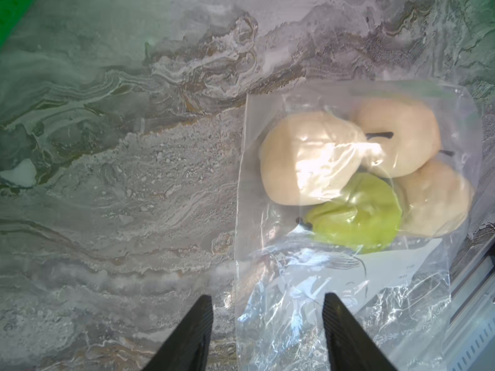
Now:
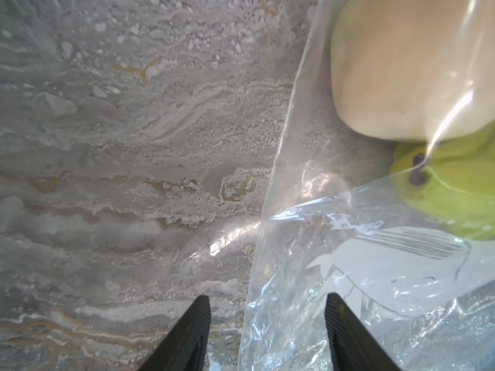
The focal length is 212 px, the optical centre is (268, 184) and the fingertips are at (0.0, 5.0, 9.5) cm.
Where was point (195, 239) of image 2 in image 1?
[199, 280]
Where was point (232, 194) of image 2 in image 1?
[219, 248]
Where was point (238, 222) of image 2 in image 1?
[225, 265]
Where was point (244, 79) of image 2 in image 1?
[217, 184]
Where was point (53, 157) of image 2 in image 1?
[122, 246]
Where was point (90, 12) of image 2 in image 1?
[139, 174]
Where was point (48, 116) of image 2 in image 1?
[120, 225]
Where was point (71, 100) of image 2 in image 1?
[131, 215]
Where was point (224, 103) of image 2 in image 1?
[208, 199]
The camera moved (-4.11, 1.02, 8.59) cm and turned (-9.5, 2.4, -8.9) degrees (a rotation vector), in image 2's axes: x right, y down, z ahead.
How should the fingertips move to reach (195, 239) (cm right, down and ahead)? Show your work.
Same point in image 1: (199, 280)
Lens distortion: small, but non-square pixels can throw off triangulation
Estimated depth: about 12.2 cm
Right of the camera: about -4.2 cm
Down from the camera: about 3.0 cm
From the fingertips = (right, down, depth) - fingertips = (-4.2, 3.0, 12.2) - (0.0, 5.0, 9.5) = (-4.2, -2.0, 2.7) cm
Is that point where the fingertips would close? no
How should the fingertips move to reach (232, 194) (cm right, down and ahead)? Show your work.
Same point in image 1: (219, 248)
Lens distortion: small
With the camera's turn undone = (219, 248) rotated by (9.5, -2.4, 8.9) degrees = (205, 203)
Parallax in x = 205 - 232 = -27 px
Pixels from centre = 205 - 268 = -63 px
Depth = (focal length * move right - pixels from centre * move ahead) / parallax = (212 * (-4.11) - (-63) * 8.59) / (-27) = (-871.32 - (-541.17)) / (-27) = -330.15 / (-27) = 12.2 cm
Right of the camera = (x - centre x) * depth / focal length = (232 - 268) * 12.2 / 212 = -2.1 cm
Down from the camera = (y - centre y) * depth / focal length = (194 - 184) * 12.2 / 212 = 0.6 cm
From the fingertips = (right, down, depth) - fingertips = (-2.1, 0.6, 12.2) - (0.0, 5.0, 9.5) = (-2.1, -4.4, 2.7) cm
Is that point where the fingertips would close? no
